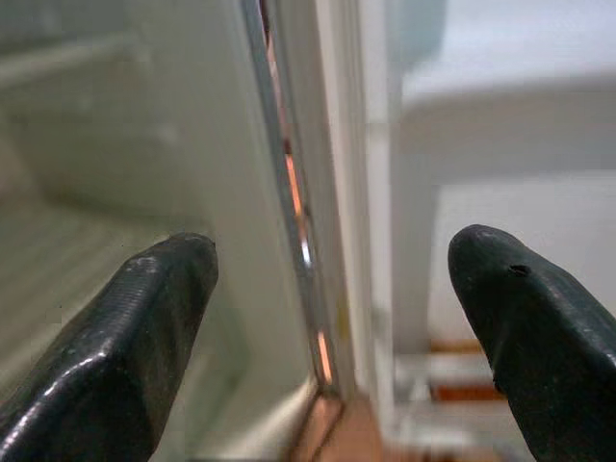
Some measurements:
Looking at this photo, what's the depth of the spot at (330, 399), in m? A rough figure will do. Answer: 0.52 meters
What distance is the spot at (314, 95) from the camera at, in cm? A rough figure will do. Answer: 27 centimeters
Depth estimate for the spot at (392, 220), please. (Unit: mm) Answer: 223 millimeters
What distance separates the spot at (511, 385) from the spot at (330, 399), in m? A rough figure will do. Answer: 0.48 meters
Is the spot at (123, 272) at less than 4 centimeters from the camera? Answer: No
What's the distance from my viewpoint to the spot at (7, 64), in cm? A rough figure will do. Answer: 23 centimeters
